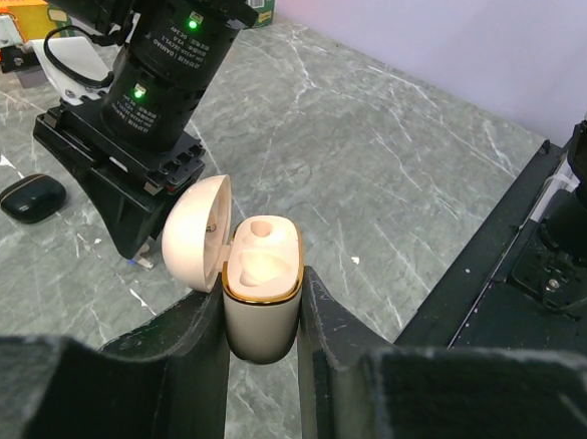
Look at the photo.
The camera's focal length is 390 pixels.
> Depth to pixel (172, 134), please.
A: 174 mm
B: 108 mm
C: 282 mm
D: 67 mm
C
> Is pixel (564, 187) or pixel (271, 49) the nearer one?
A: pixel (271, 49)
B: pixel (564, 187)
B
> Please give distance of pixel (564, 187) from pixel (233, 84).
A: 282 mm
B: 167 mm
C: 98 mm
D: 477 mm
D
> Looking at this photo, what's the depth of pixel (479, 160)?
A: 316 mm
B: 541 mm
C: 925 mm
D: 1584 mm
B
> Give me the range from the camera to pixel (504, 87).
A: 957 mm
B: 655 mm
B
> Distance of pixel (488, 68) from the lens?
A: 656 mm
B: 411 mm
C: 1673 mm
D: 1048 mm
A
